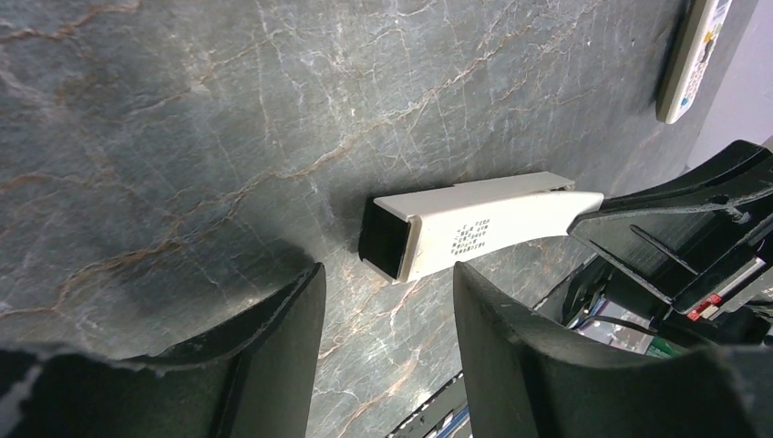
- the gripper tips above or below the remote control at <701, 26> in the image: below
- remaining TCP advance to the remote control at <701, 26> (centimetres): 22.1
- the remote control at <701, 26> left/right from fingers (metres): right 0.239
